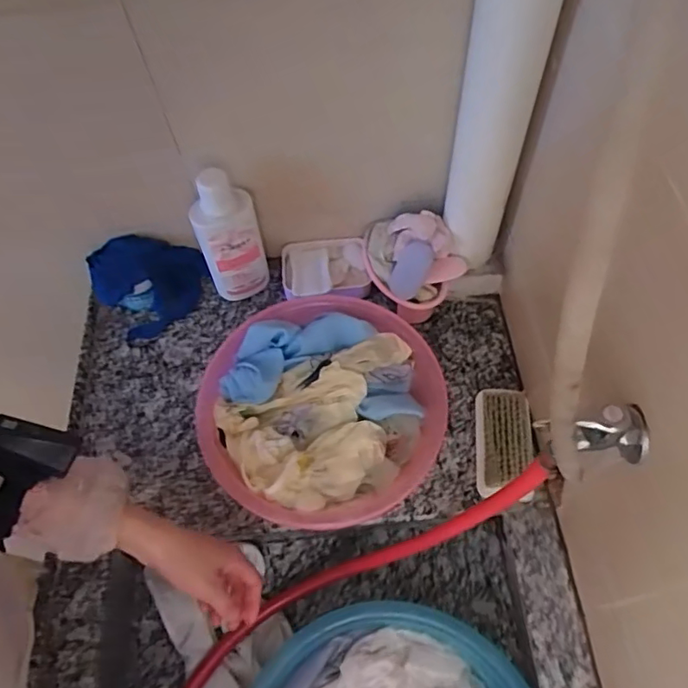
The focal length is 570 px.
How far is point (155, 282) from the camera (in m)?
0.76
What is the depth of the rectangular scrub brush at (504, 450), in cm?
69.5
